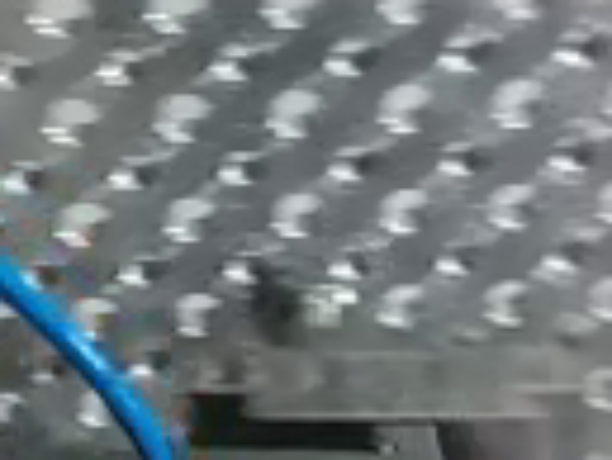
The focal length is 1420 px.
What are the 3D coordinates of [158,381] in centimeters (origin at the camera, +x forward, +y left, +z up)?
(27.8, 2.9, -3.0)

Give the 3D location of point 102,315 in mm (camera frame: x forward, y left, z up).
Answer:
(271, 39, -16)

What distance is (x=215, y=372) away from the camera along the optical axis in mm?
277

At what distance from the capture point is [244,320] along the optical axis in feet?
0.897

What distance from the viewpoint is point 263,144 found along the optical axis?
0.259 m

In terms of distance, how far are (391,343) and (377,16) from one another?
65 mm

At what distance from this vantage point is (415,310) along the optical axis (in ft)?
0.902

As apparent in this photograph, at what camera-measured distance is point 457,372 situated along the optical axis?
281 millimetres

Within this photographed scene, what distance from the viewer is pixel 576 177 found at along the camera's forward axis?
266 mm

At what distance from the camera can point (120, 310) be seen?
10.64 inches

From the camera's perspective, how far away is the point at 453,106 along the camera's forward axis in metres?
0.259

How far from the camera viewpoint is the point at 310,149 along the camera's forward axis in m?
0.260

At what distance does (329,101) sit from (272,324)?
4.6 centimetres

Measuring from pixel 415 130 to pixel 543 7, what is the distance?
30 millimetres

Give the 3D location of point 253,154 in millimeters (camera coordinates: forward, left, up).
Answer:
(259, 9, 14)
